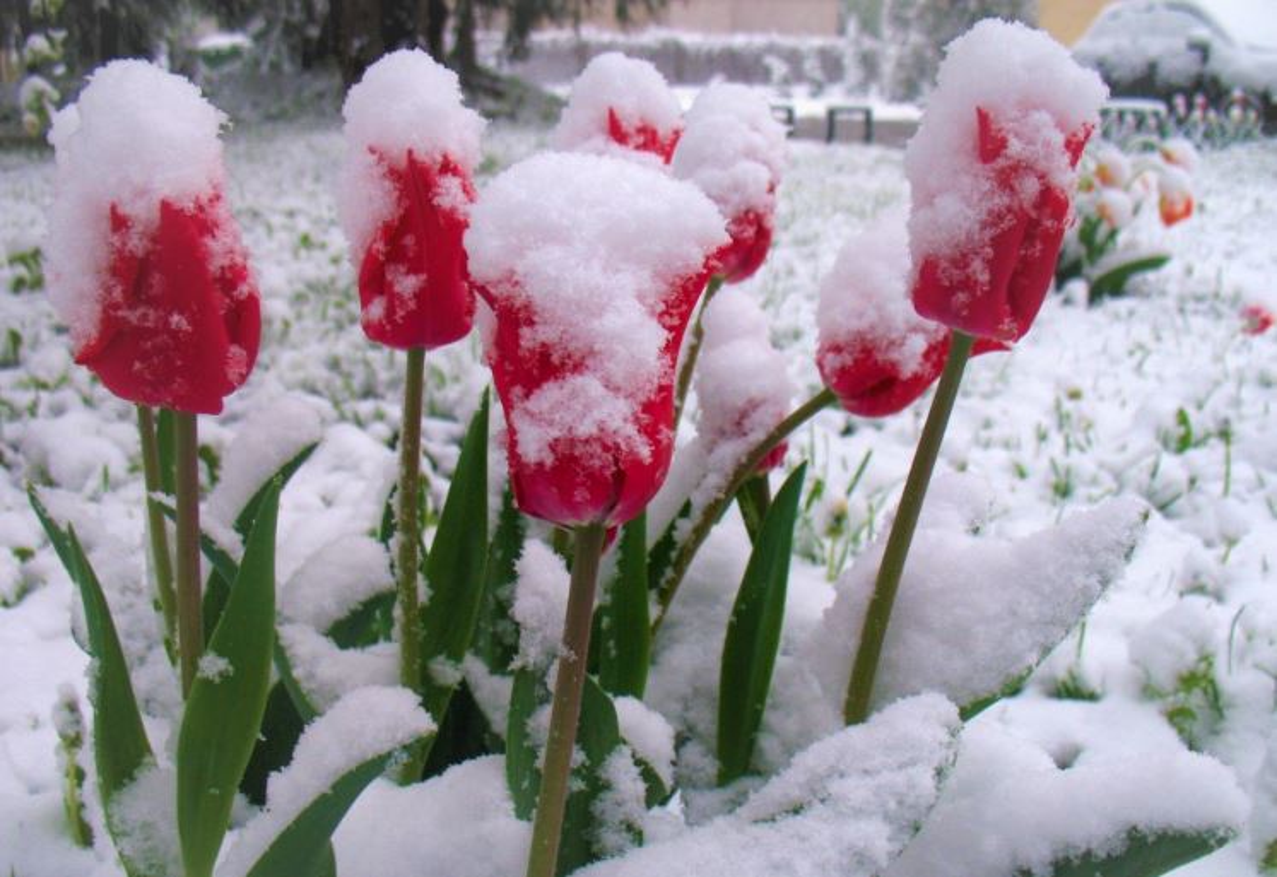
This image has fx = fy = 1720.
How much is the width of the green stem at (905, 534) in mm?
6 mm

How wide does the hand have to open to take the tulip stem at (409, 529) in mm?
7 mm

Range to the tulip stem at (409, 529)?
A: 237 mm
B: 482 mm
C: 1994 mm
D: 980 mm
B

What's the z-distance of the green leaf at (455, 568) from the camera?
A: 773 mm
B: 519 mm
B

